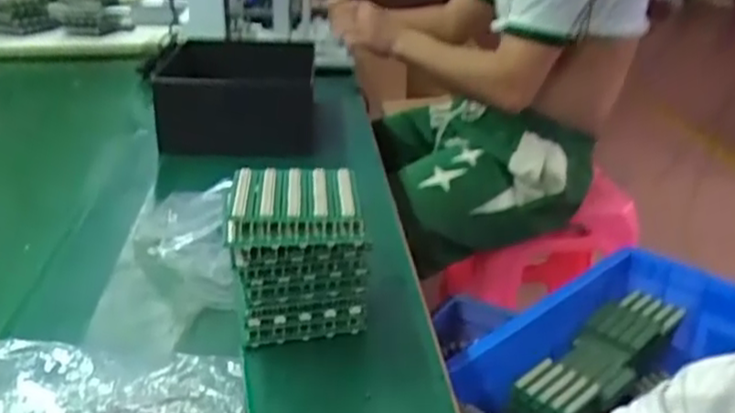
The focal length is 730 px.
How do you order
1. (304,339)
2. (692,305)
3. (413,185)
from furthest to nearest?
1. (413,185)
2. (692,305)
3. (304,339)

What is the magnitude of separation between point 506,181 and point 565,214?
0.500 ft

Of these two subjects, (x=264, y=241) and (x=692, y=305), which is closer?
(x=264, y=241)

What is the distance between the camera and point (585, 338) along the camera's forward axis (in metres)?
1.04

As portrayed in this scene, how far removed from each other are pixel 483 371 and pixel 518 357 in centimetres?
6.0

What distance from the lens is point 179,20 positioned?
4.182 feet

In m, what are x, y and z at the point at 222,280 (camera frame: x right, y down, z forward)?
(-0.115, 0.058, 0.575)

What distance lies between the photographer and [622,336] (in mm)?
1072

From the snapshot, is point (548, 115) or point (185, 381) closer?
point (185, 381)

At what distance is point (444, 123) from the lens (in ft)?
5.08

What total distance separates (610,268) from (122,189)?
0.74 m

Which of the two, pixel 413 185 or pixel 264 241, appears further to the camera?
pixel 413 185

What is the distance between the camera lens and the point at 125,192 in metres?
0.75

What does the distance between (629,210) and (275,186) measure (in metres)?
1.13

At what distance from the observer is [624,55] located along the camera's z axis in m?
1.48

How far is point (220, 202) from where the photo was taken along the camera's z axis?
1.800ft

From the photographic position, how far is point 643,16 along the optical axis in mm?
1585

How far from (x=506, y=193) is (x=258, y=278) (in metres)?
0.87

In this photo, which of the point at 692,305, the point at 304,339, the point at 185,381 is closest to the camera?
the point at 185,381

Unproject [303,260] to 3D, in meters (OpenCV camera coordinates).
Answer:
(-0.043, 0.037, 0.490)

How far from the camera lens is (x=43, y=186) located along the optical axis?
4.770 ft

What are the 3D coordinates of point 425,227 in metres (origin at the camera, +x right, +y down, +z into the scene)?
(0.101, 0.037, 1.263)

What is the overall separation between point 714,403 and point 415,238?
97.6 centimetres
